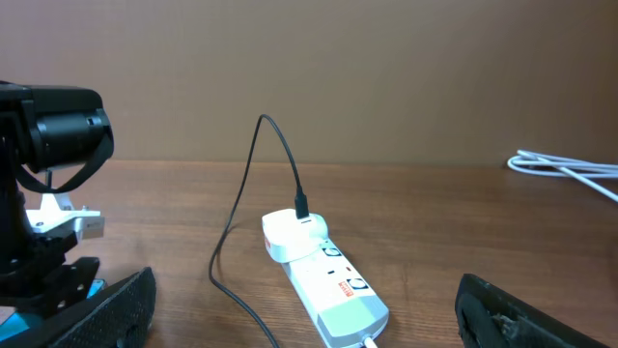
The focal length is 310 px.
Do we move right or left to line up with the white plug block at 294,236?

left

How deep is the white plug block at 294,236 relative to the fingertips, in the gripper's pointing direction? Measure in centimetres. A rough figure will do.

21

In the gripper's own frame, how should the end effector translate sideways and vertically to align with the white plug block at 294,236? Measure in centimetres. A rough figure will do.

left 1; down 13

